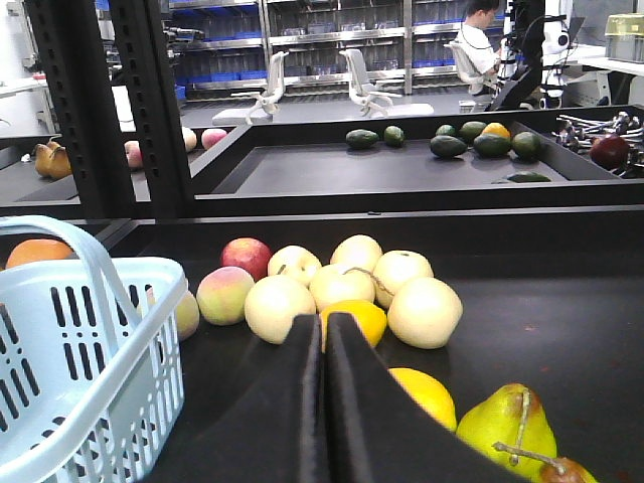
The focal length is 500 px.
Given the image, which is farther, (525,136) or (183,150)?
(525,136)

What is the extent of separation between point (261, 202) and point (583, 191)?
56.0 cm

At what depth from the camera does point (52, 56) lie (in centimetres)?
79.2

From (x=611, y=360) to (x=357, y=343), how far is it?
54.9 centimetres

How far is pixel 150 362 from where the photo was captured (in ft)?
1.371

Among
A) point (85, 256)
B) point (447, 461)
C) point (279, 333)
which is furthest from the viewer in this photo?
point (279, 333)

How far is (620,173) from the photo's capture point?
1.102 metres

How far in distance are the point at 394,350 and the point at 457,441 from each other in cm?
52.9

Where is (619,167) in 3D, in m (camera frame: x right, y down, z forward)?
(0.666, -0.132, 1.109)

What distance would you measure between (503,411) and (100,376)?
292mm

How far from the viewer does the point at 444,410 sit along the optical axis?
42.4 cm

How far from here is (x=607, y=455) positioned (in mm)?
426

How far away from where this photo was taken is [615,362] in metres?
0.535

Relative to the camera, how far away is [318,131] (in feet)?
5.193

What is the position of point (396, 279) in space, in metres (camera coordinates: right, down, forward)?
(0.098, 0.066, 0.626)

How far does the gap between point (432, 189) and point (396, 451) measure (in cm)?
85.1

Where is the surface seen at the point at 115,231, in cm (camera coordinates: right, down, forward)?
(-33.5, 0.9, 82.4)

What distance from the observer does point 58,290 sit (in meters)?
0.508

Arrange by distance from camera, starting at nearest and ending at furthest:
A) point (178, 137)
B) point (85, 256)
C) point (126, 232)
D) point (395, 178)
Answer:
point (85, 256), point (126, 232), point (178, 137), point (395, 178)

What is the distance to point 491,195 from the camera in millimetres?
873

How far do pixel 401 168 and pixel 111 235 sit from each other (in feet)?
2.429

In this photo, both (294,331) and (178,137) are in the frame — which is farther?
(178,137)

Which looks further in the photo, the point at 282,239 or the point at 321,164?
the point at 321,164
